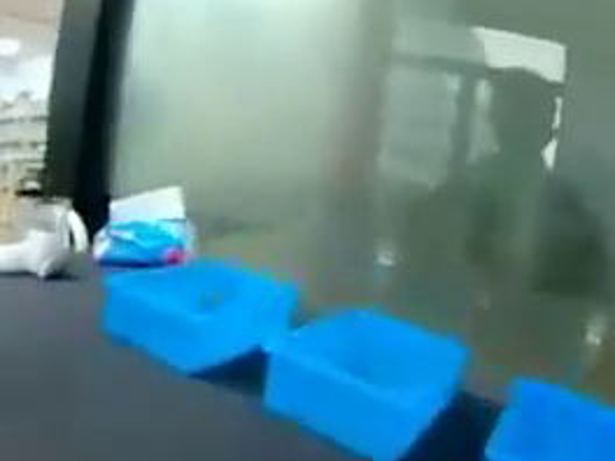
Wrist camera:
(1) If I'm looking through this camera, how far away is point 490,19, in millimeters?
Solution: 529 mm
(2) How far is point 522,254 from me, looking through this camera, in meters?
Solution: 0.526 m
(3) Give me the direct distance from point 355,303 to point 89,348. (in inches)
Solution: 13.8 in
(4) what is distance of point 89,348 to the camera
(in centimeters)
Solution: 38.5 cm
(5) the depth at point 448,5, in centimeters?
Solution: 55.2 cm
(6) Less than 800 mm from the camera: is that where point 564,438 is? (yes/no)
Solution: yes
